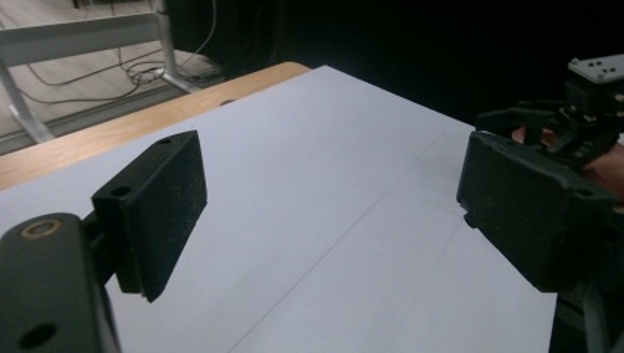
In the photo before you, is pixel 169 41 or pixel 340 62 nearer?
pixel 340 62

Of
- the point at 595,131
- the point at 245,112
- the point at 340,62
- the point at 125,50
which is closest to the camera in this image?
the point at 595,131

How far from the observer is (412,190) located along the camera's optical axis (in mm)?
418

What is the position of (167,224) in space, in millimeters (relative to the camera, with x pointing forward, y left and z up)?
(79, 36, -12)

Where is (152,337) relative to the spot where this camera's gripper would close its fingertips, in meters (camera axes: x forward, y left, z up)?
(0.130, 0.124, -0.125)

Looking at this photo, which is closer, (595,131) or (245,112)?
(595,131)

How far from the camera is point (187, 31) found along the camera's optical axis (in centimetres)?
201.0

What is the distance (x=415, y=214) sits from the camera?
38.4 centimetres

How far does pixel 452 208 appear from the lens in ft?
1.313

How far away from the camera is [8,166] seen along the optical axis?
1.267 feet

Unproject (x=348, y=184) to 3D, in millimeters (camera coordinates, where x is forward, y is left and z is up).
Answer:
(410, -47, -10)

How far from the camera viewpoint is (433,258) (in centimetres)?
33.4

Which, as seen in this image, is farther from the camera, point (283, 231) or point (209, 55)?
point (209, 55)

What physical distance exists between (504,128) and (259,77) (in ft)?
1.546

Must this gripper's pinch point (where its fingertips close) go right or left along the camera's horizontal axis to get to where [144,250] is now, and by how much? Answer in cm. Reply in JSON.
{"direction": "left", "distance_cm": 4.2}

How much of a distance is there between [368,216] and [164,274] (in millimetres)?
310

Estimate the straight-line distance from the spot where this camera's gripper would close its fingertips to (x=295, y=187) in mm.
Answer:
287

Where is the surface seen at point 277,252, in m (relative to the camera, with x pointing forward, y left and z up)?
(0.315, 0.034, -0.075)

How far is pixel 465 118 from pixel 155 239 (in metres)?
1.218

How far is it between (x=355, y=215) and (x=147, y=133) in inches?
13.26

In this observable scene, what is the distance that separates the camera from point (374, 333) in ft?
0.866

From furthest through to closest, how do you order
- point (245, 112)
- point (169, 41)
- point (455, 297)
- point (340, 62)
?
point (169, 41) > point (340, 62) > point (245, 112) > point (455, 297)

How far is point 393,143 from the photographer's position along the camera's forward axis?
1.649 ft

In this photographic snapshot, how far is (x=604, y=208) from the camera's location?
6.4cm

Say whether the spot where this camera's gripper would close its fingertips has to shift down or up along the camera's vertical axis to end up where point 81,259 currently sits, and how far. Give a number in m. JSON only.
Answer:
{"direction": "down", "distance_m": 0.019}

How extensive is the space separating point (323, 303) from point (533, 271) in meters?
0.227

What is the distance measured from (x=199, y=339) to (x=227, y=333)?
2.1cm
